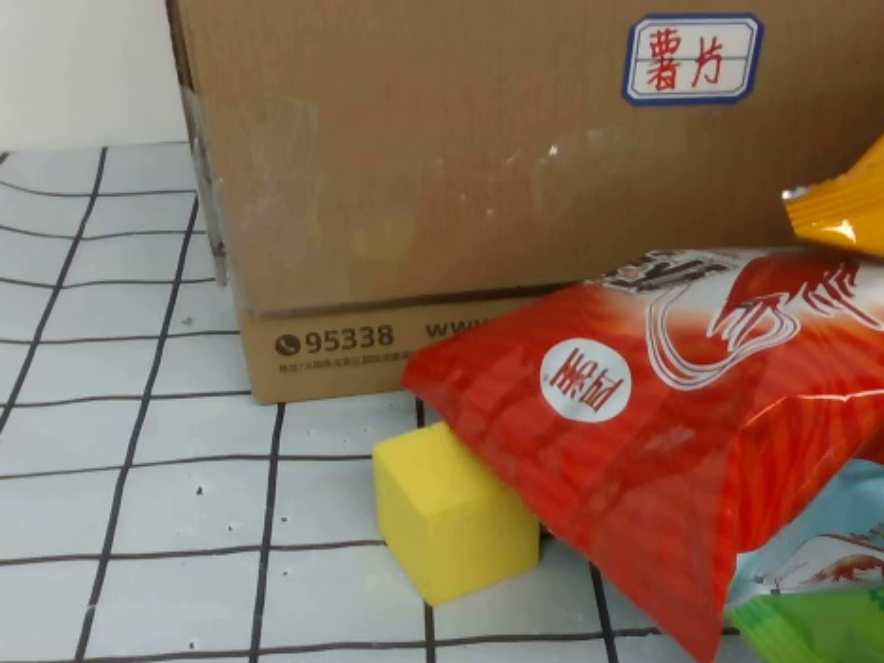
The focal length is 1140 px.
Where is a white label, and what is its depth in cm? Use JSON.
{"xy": [694, 57], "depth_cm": 31.8}
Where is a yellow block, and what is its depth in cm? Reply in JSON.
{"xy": [454, 512], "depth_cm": 28.7}
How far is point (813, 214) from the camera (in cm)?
25.9
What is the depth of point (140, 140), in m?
0.555
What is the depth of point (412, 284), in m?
0.359
